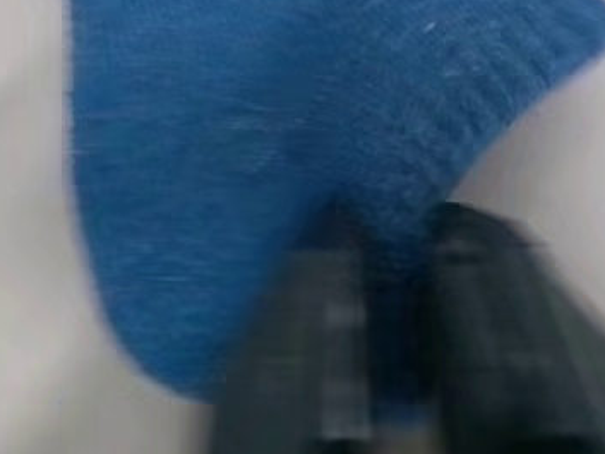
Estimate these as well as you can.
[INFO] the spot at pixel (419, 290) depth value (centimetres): 7.8
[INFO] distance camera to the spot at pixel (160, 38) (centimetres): 10.4
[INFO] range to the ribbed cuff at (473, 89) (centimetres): 8.6
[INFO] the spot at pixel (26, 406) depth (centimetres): 10.0
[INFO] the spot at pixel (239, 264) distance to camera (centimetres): 9.3
